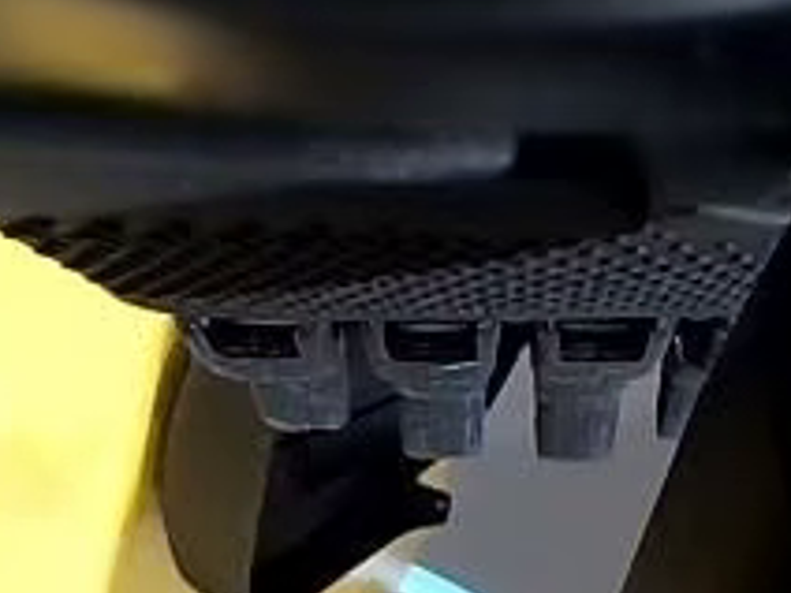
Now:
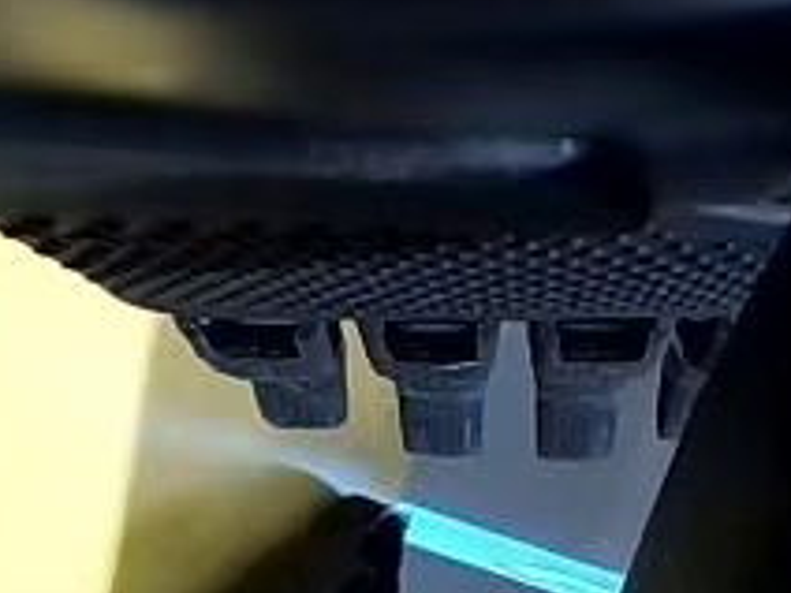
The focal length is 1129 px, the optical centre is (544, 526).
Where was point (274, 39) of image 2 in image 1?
on the gripper
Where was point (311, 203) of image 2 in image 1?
on the gripper
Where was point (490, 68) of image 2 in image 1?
on the gripper
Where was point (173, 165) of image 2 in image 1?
on the gripper
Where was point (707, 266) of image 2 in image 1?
on the gripper
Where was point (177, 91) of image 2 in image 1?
on the gripper
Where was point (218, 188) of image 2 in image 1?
on the gripper
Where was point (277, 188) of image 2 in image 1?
on the gripper
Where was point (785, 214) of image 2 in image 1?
on the gripper
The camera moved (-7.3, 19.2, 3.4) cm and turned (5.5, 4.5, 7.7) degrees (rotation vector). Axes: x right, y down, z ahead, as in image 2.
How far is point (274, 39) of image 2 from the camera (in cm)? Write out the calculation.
Same point in image 1: it moves with the camera, so can't triangulate
Estimated depth ~ 6.1 cm
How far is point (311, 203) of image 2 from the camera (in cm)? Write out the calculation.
Same point in image 1: it moves with the camera, so can't triangulate
Estimated depth ~ 7.2 cm
